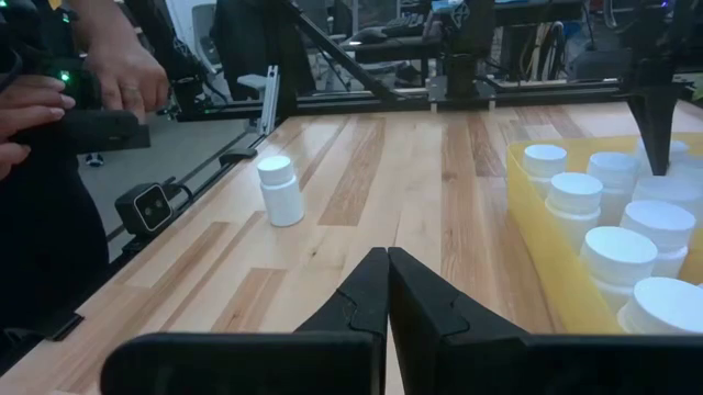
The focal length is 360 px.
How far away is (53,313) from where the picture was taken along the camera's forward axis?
0.307 meters

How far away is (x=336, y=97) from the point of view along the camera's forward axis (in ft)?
2.557

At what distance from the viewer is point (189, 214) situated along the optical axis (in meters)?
0.447

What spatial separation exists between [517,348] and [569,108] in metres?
0.725

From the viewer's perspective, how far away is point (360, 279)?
8.2 cm

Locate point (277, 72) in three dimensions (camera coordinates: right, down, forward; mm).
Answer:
(-154, -251, 703)

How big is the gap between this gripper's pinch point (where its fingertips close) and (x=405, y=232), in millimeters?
261

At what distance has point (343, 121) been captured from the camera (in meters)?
0.703

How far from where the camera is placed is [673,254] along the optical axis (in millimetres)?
228

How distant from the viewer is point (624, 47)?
0.265m

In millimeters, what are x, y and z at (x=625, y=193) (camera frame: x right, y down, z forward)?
(225, -5, 293)

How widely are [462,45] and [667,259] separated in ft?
1.634

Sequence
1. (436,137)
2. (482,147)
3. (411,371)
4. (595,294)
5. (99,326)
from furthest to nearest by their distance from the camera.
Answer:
(436,137), (482,147), (99,326), (595,294), (411,371)

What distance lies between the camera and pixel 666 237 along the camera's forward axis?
8.72 inches

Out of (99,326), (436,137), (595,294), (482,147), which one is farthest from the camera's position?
(436,137)

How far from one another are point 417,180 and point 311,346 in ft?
1.433

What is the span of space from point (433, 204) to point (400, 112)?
1.160 feet

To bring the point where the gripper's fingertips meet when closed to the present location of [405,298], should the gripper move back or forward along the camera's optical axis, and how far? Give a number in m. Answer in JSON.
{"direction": "back", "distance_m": 0.030}

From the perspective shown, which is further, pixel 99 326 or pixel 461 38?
pixel 461 38

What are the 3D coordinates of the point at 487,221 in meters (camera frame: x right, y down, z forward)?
(0.137, 0.022, 0.369)

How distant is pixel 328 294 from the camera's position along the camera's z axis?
0.301 m

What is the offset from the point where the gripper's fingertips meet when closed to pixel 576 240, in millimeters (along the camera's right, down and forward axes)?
(159, 13, 162)

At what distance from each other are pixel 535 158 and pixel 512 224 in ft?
0.237

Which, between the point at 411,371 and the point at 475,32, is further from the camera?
the point at 475,32

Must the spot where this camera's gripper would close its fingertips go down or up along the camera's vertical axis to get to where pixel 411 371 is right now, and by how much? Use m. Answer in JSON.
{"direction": "down", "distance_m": 0.019}

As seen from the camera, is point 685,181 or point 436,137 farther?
point 436,137

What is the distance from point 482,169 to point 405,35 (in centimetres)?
90.4
